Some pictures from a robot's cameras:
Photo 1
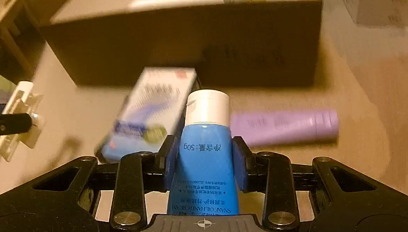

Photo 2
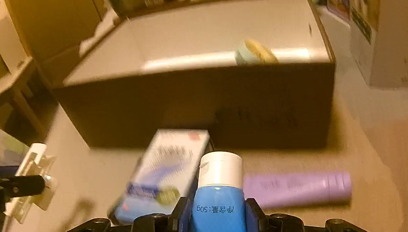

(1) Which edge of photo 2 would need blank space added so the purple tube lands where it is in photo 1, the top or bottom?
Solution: bottom
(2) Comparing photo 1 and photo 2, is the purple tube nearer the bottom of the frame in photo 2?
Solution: yes
